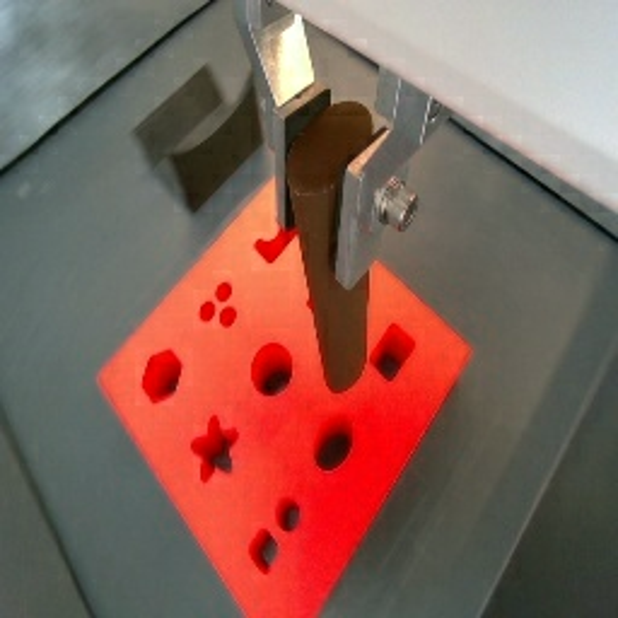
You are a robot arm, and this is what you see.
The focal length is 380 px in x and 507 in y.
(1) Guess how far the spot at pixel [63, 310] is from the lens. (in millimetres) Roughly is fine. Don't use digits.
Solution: Four hundred ten millimetres.
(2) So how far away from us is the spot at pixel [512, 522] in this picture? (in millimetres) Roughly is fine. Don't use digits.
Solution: Three hundred eight millimetres.
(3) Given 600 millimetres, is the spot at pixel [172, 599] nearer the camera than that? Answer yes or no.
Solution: Yes.
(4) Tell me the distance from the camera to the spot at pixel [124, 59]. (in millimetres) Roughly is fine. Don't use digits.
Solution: Five hundred thirty-five millimetres.
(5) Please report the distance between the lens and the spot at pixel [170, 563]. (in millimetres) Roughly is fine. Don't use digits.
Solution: Three hundred sixteen millimetres.
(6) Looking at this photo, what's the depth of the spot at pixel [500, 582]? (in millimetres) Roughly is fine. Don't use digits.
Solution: Two hundred ninety-two millimetres.
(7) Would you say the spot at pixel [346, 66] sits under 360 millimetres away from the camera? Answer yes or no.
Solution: No.
